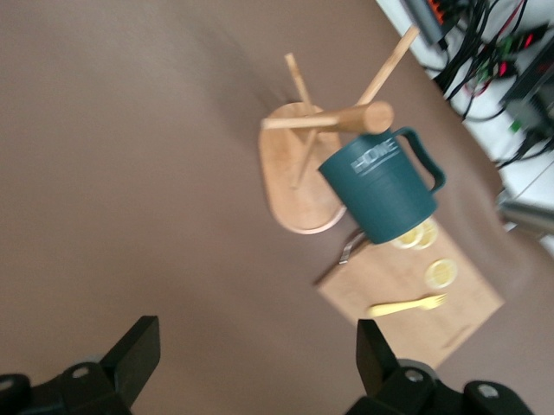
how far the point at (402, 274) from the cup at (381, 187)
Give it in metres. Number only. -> 0.409
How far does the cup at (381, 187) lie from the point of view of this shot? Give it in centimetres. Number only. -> 27.0
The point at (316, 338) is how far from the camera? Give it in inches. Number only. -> 25.2
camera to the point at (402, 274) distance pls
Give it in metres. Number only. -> 0.625
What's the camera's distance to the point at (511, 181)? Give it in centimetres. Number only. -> 65.4
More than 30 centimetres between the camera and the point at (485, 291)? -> yes
